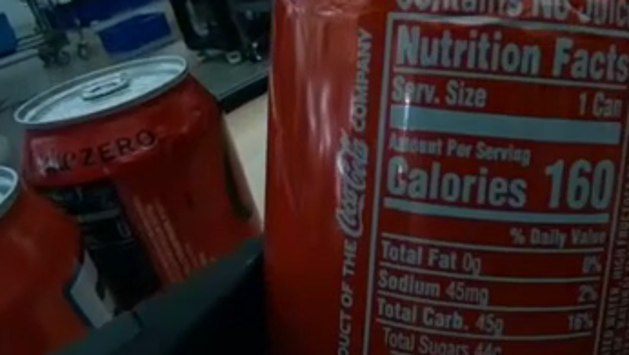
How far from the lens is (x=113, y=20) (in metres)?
5.105

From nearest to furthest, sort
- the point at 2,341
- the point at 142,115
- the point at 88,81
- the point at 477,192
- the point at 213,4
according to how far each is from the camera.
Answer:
the point at 477,192
the point at 2,341
the point at 142,115
the point at 88,81
the point at 213,4

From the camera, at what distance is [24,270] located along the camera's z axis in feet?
0.427

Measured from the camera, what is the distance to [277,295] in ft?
0.284

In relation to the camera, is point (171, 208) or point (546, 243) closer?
point (546, 243)

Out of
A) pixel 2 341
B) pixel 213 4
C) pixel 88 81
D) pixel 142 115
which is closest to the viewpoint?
pixel 2 341

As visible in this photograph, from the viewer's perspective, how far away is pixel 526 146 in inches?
2.58

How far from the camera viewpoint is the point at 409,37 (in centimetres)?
6.7

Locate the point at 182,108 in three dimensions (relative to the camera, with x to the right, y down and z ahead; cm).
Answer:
(-4.0, -2.1, 18.9)

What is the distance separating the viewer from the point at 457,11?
0.214ft

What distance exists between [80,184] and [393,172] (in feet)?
0.443

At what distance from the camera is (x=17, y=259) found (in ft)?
0.427

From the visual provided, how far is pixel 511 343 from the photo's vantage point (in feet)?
0.227

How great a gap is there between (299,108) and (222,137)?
12.9 cm

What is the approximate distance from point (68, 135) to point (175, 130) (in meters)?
0.030

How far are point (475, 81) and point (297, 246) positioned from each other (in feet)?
0.108

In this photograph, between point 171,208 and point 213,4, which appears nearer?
point 171,208

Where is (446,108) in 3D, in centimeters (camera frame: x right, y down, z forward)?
(1.5, -0.8, 6.7)

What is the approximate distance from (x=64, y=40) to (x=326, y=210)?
560.8 cm

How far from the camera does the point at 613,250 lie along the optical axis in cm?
6.9

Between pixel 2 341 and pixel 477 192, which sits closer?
pixel 477 192

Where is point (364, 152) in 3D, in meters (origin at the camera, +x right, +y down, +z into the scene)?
(0.006, -0.003, 0.072)

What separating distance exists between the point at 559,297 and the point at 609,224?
0.036 feet
